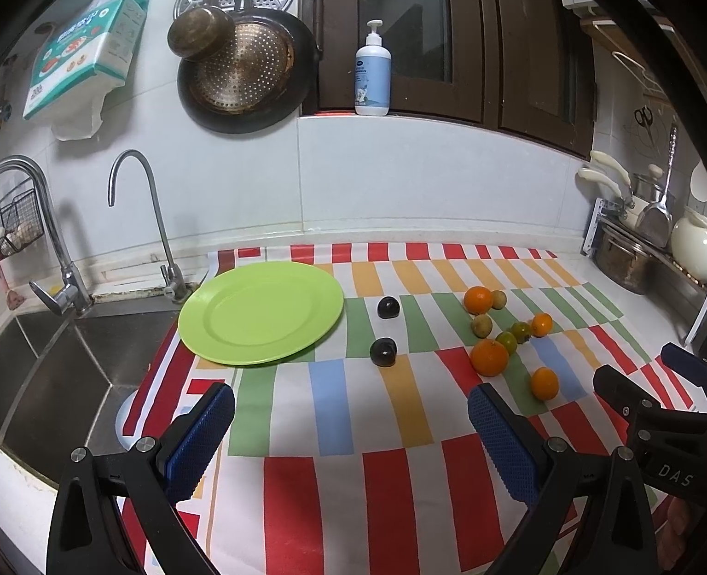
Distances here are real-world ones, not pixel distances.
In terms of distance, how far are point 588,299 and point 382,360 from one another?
43.5 centimetres

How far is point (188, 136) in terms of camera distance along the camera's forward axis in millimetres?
370

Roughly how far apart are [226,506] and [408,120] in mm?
554

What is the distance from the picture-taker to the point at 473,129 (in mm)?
431

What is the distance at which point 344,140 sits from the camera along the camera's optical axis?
42.4 cm

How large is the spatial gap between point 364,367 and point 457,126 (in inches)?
17.28

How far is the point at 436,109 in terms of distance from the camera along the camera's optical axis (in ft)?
1.526

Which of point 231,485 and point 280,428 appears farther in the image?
point 280,428

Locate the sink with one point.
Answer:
(55, 360)

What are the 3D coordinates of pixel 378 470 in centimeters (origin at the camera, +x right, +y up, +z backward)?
(2.0, -14.2, -18.8)

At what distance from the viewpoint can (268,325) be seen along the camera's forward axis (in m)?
0.336

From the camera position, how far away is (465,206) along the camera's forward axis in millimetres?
513

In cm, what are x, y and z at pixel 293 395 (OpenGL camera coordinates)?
(-5.7, -10.1, -25.0)

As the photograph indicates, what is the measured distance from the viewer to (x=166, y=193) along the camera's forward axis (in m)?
0.414

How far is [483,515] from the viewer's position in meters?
0.144

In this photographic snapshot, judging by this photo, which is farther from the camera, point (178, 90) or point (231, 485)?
point (178, 90)

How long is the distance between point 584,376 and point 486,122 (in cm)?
51.6

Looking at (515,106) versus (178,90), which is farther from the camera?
(515,106)
